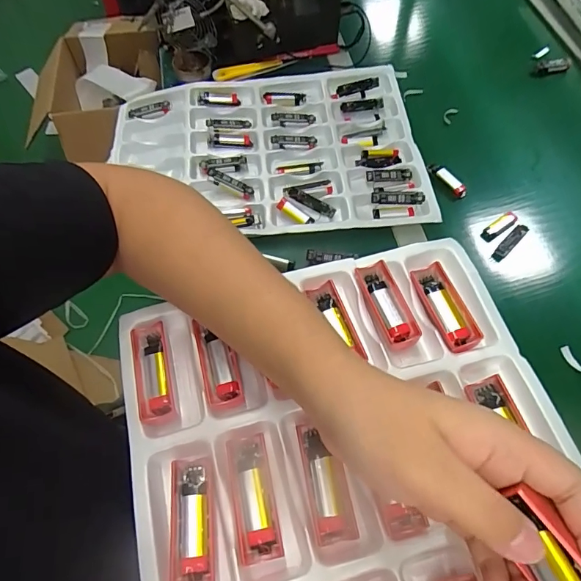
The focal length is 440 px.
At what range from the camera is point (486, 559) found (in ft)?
0.730

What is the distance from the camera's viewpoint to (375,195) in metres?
0.600

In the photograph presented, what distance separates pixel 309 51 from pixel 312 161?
0.940ft

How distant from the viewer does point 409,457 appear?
19.7cm

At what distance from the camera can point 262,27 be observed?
73.6 cm

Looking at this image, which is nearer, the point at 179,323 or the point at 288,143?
the point at 179,323

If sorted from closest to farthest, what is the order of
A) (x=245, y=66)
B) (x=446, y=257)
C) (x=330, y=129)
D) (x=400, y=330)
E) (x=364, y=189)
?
1. (x=400, y=330)
2. (x=446, y=257)
3. (x=364, y=189)
4. (x=330, y=129)
5. (x=245, y=66)

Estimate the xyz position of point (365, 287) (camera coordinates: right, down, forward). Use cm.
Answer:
(6.7, -0.2, 39.1)

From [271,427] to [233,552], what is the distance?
0.084 metres

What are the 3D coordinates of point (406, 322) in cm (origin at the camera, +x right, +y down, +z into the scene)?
(9.7, 2.7, 36.6)

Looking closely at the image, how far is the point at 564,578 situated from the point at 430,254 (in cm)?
26.8

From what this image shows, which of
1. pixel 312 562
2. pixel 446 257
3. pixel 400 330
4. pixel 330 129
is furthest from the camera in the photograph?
pixel 330 129

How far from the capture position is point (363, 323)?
0.376 meters

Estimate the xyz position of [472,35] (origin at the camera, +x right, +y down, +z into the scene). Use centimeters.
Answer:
(45.6, -63.7, 109.0)

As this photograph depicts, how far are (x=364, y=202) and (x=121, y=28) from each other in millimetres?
1351

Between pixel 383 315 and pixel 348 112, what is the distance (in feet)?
1.492

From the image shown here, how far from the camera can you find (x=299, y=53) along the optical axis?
0.799 m

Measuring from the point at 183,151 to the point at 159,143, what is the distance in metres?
0.050

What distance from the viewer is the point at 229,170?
0.643 m

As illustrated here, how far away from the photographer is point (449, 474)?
19.6 cm

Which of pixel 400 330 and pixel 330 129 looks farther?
pixel 330 129

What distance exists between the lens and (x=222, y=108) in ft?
2.323

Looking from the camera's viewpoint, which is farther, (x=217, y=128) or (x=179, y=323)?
(x=217, y=128)
